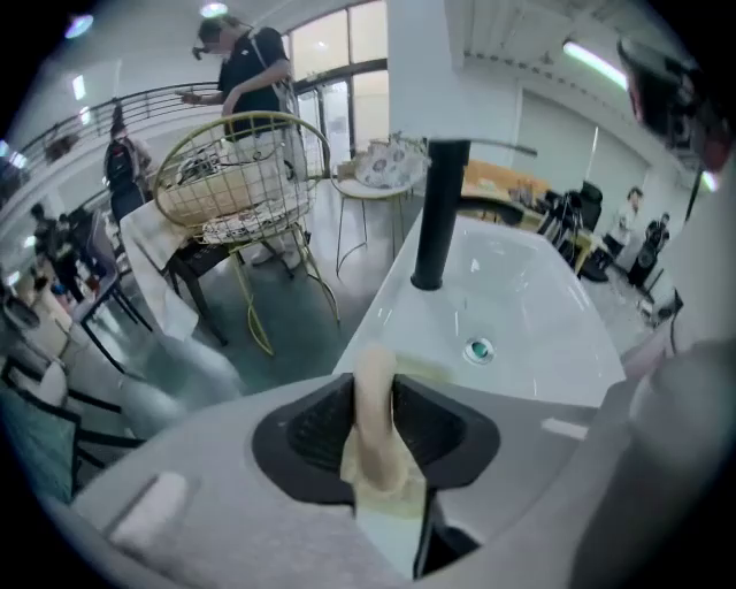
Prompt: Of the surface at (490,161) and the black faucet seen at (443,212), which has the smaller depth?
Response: the black faucet seen at (443,212)

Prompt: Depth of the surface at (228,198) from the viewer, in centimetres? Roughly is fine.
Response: 49 centimetres

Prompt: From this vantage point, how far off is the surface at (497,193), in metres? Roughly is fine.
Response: 1.04 metres

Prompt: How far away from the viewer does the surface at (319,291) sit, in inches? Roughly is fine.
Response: 38 inches

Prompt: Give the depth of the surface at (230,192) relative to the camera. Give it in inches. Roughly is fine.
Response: 19 inches

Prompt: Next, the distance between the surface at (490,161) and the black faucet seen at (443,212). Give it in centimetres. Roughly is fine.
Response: 385 centimetres

